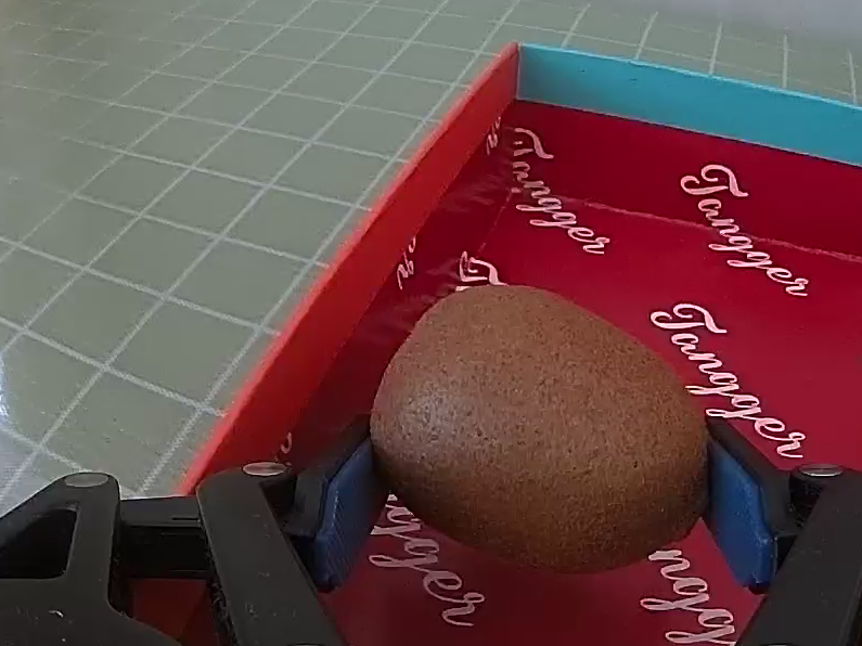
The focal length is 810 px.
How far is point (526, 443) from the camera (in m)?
0.12
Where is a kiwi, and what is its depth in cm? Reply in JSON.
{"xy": [522, 425], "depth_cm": 11.8}
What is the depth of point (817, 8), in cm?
45.7
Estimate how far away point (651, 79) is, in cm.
26.4
